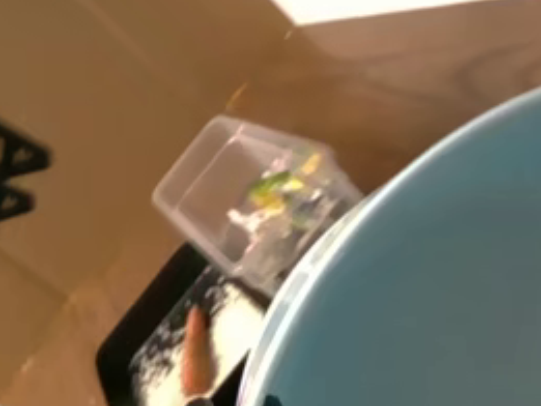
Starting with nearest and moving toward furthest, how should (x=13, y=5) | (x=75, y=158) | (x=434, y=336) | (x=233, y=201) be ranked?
(x=434, y=336)
(x=233, y=201)
(x=13, y=5)
(x=75, y=158)

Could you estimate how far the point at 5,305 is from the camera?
105.5 centimetres

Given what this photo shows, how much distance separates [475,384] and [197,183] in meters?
0.689

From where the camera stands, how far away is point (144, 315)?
2.609 feet

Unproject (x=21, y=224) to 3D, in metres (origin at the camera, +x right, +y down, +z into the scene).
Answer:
(-0.396, 0.035, 1.041)

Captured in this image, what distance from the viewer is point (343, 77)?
0.878 m

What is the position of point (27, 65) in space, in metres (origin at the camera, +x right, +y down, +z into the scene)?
(-0.370, -0.209, 0.998)

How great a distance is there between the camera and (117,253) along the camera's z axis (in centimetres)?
108.6

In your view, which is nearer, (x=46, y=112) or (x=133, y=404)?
(x=133, y=404)

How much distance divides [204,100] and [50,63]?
256 millimetres

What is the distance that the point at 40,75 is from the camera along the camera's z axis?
1008 millimetres

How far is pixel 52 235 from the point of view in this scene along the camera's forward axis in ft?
3.493

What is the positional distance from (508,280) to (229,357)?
0.540 meters

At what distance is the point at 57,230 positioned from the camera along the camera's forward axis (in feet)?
3.498

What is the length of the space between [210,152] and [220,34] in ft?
1.215

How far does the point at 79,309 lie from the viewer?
1.057 m

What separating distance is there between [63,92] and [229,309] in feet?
1.681

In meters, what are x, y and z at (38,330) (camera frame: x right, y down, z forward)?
(-0.385, 0.211, 1.084)

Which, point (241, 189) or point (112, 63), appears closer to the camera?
point (241, 189)

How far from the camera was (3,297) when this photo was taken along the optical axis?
1.052 m

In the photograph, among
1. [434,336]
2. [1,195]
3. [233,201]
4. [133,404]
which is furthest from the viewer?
[233,201]

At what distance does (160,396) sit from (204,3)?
2.165 feet
